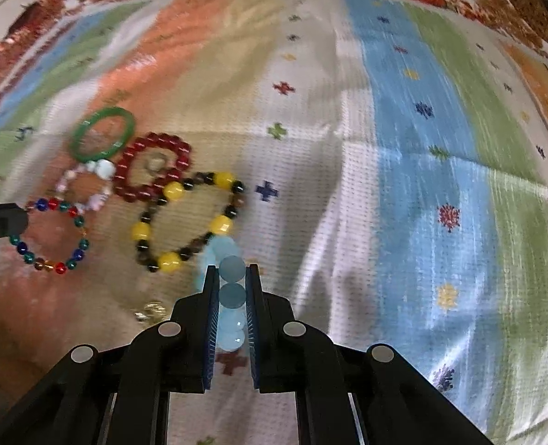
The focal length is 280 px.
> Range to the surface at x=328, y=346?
3 in
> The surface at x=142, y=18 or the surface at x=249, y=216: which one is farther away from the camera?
The surface at x=142, y=18
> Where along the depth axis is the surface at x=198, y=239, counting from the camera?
7 in
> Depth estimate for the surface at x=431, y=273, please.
7 in
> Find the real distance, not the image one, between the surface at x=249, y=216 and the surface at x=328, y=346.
5 in
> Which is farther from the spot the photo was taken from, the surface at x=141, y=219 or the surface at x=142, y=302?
The surface at x=141, y=219
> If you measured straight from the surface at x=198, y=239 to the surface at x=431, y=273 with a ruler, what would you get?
6 in
